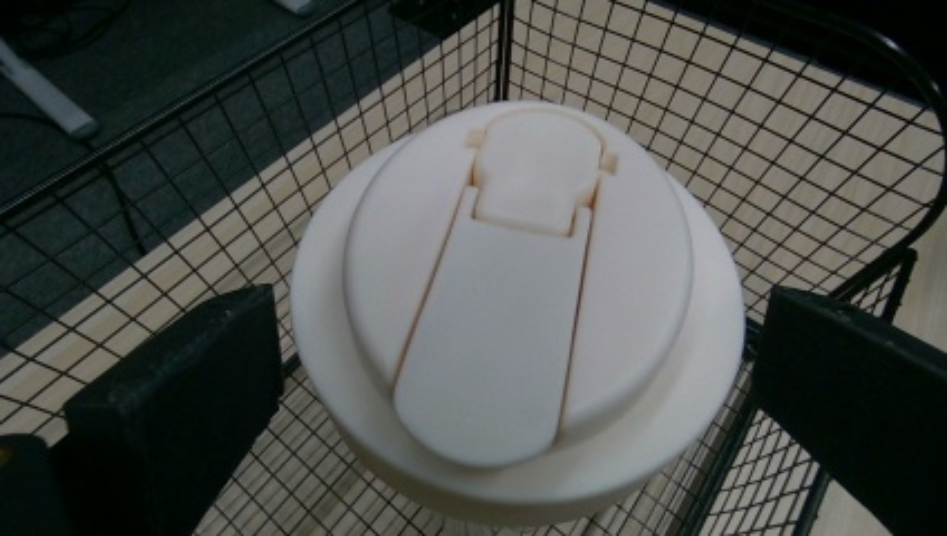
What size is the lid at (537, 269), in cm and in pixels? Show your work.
Real size ≈ 5.5 cm
Edge pixels: (357, 337), (683, 215)
Apparent size = √((683 − 357)² + (337 − 215)²) = 348 px
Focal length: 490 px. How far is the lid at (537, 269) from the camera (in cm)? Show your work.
Depth = focal length × real size / apparent size = 490 × 5.5 / 348 = 7.7 cm
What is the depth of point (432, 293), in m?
0.07
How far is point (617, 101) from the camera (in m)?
0.38
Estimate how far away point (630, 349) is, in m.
0.07
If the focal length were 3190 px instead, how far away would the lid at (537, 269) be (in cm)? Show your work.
Depth = focal length × real size / apparent size = 3190 × 5.5 / 348 = 50.4 cm
